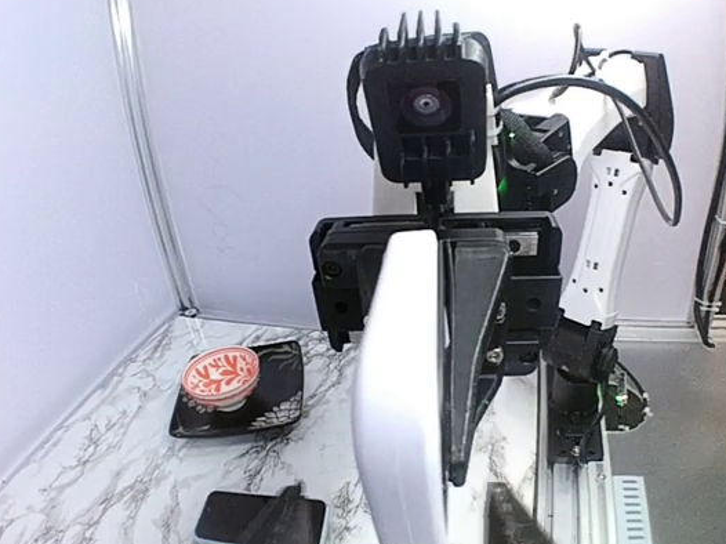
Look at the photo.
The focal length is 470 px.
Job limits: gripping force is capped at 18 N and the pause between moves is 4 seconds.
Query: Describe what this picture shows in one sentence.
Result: A black and white robot arm holds a white object in its gripper above a marble-patterned surface, with a red and white bowl on a black square plate off to the left.
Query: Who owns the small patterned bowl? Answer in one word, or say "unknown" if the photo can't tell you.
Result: Unknown
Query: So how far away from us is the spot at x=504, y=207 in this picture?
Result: Looks like 27.0 centimeters.
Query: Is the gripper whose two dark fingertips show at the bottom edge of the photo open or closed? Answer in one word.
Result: Open
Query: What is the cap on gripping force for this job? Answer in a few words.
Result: 18 N
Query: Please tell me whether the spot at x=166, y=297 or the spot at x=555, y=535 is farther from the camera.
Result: The spot at x=166, y=297 is farther.
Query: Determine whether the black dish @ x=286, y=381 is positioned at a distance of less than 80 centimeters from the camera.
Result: Yes.
